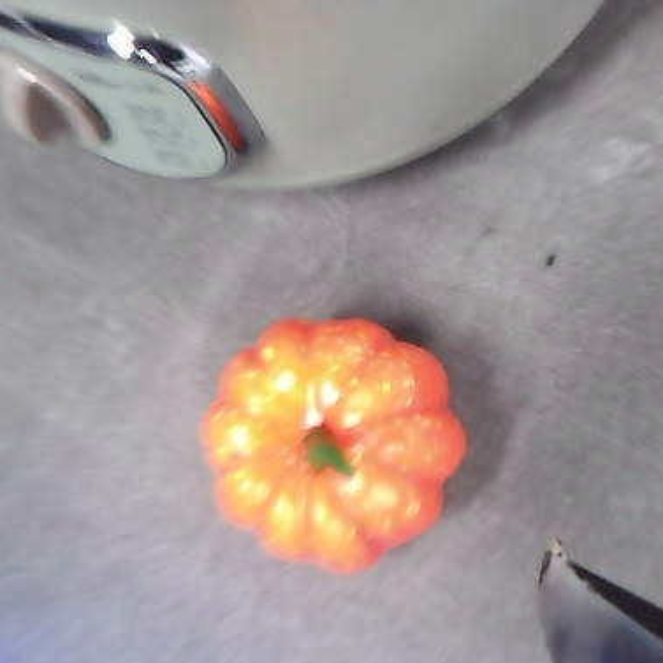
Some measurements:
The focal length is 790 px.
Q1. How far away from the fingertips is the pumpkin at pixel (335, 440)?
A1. 120 mm.

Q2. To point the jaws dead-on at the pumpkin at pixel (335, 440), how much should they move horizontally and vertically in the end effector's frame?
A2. Right 22 mm, down 24 mm.

